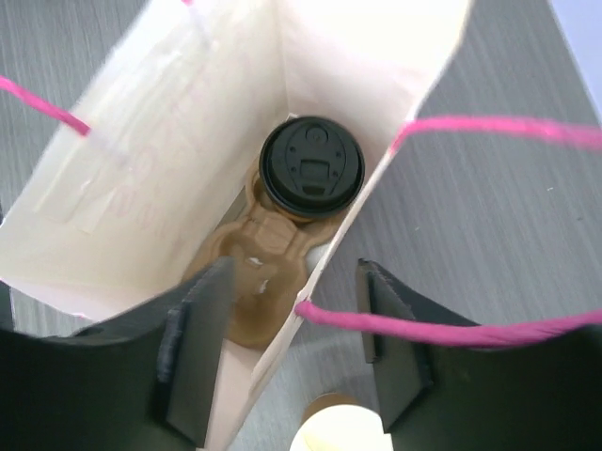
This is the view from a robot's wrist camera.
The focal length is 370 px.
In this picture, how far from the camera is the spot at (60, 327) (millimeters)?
approximately 375 mm
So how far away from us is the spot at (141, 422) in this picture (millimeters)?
approximately 71 mm
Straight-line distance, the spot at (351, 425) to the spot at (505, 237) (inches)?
approximately 10.6 in
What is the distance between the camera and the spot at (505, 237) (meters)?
approximately 0.415 m
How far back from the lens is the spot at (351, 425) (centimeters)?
approximately 29.5 cm
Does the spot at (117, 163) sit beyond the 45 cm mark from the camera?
no
